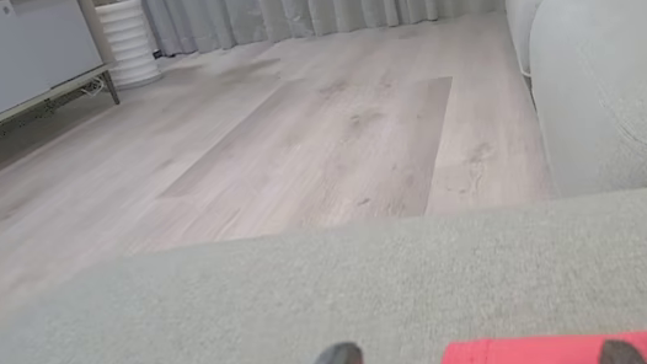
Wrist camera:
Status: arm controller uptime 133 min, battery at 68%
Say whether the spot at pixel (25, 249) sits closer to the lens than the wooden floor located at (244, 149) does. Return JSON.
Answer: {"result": true}
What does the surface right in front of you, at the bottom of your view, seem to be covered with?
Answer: Woven fabric
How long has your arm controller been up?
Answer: 133 min
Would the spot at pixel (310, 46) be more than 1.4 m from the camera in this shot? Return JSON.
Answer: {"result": true}
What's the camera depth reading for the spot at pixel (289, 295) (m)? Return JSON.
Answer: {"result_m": 0.31}
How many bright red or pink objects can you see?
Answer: One
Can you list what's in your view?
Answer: I can see a pale wood-look floor, grey curtains, a white ribbed container, part of a low cabinet on legs, light grey upholstery, a flat pinkish-red object and my two gripper tips.
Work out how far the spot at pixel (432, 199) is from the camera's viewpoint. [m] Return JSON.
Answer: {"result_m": 1.30}
